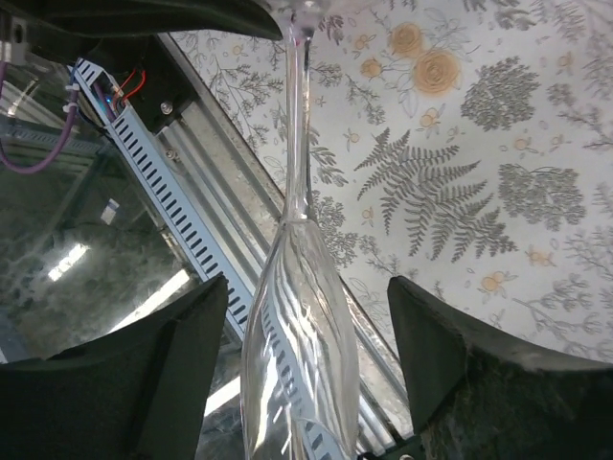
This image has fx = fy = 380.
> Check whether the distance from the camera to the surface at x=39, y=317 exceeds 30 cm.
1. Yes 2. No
1.
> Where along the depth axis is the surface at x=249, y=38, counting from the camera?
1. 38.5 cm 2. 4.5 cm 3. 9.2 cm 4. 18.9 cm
1.
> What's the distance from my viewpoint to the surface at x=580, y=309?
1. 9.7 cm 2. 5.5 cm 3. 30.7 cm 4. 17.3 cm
3.
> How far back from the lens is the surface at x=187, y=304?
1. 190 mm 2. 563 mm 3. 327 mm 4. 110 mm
4.
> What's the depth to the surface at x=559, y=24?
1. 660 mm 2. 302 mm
2.
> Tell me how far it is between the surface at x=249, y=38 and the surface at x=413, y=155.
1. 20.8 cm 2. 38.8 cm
1.
